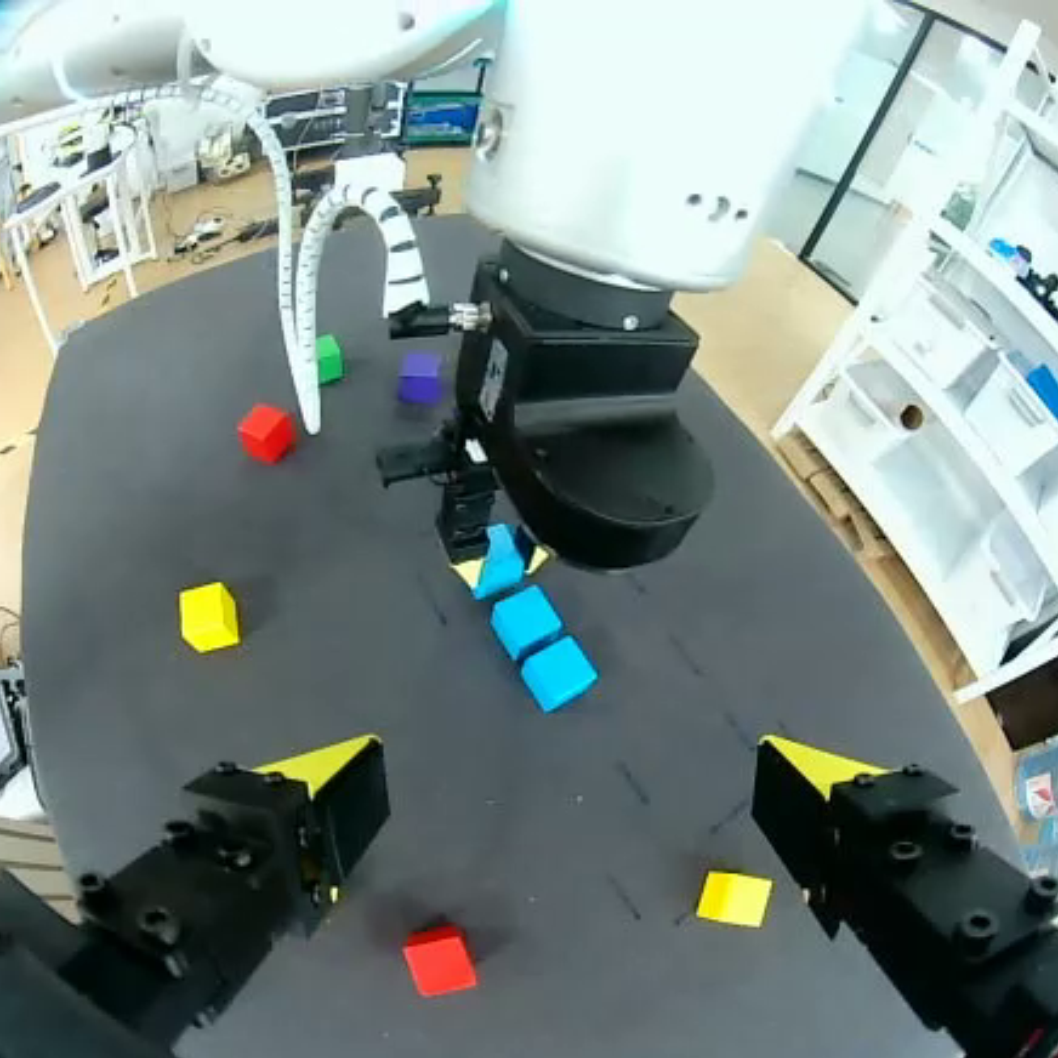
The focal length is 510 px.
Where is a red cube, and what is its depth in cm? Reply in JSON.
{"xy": [440, 964], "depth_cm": 18.9}
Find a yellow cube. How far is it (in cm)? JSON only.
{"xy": [209, 617], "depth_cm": 24.2}
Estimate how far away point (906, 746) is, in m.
0.353
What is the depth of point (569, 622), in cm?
33.7
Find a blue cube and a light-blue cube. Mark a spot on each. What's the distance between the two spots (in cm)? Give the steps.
Blue cube: at (559, 673), depth ≈ 28.7 cm
Light-blue cube: at (527, 619), depth ≈ 29.9 cm
Offset in the image plane ≈ 3.5 cm
Depth offset = 29.9 − 28.7 = 1.2 cm
Distance = √(offset in the image plane² + depth offset²) = √(3.5² + 1.2²) = 3.7 cm
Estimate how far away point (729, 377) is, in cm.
182.5
